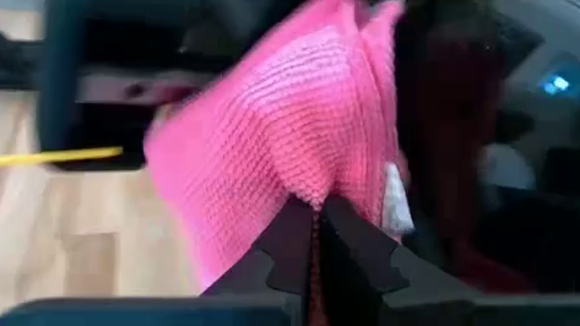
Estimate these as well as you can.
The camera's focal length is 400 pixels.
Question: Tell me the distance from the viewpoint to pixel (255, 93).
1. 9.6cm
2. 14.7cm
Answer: 1.

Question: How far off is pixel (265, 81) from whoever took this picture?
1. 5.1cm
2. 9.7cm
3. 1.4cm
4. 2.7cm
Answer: 2.

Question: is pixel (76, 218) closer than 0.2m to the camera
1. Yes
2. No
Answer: 2.

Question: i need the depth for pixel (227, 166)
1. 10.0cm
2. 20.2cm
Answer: 1.

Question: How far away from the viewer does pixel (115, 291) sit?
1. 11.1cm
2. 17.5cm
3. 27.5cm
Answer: 3.

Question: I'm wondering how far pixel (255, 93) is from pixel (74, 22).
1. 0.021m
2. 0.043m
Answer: 2.

